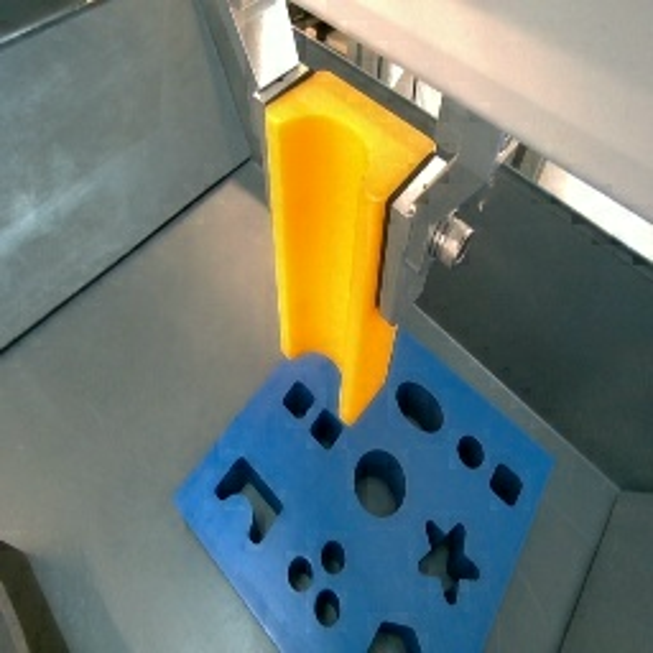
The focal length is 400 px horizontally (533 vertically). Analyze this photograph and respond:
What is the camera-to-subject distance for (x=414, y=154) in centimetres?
11.6

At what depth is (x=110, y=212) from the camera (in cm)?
49.1

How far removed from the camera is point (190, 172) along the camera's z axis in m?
0.542

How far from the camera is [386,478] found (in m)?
0.368

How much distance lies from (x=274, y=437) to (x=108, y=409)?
0.191m

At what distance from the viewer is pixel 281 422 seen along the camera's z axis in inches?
13.91

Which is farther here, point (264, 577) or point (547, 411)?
point (547, 411)

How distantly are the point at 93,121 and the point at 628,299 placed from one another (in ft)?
1.862

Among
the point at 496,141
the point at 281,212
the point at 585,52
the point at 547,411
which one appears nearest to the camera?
the point at 585,52

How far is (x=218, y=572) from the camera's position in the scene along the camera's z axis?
34.4 centimetres

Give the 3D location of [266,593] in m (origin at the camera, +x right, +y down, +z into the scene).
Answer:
(-0.039, 0.148, 0.293)

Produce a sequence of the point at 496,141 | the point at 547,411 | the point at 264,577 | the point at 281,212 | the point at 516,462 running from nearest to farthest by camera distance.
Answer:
the point at 496,141
the point at 281,212
the point at 264,577
the point at 516,462
the point at 547,411

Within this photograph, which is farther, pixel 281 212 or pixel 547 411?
pixel 547 411

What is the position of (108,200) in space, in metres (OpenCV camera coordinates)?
(-0.261, -0.117, 0.489)

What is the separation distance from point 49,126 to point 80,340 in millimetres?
188

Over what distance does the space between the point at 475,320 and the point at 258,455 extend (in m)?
0.250

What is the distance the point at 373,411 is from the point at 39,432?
335mm

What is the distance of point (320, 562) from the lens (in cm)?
30.2

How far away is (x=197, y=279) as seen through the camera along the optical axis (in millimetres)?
489

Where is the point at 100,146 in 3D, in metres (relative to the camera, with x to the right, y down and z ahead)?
(-0.267, -0.165, 0.482)

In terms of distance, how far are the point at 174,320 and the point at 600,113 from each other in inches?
17.79

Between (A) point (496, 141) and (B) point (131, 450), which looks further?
(B) point (131, 450)

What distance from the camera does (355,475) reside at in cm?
35.1
